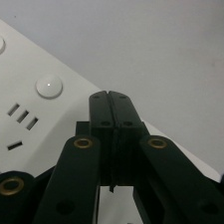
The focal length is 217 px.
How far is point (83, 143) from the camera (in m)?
0.076
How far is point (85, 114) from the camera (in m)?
0.120
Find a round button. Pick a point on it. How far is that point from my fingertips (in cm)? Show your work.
Where the fingertips would meet: pixel (101, 110), depth ~ 10.8 cm
Round button: pixel (49, 85), depth ~ 12.1 cm
Forward = object depth - fingertip depth = 12.1 - 10.8 = 1.3 cm
Right of the fingertips ~ -2.8 cm
Down from the fingertips ~ -1.4 cm
Straight-line distance = sqrt(forward**2 + right**2 + down**2) = sqrt(1.3**2 + (-2.8)**2 + (-1.4)**2) = 3.4 cm
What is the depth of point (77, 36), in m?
0.170
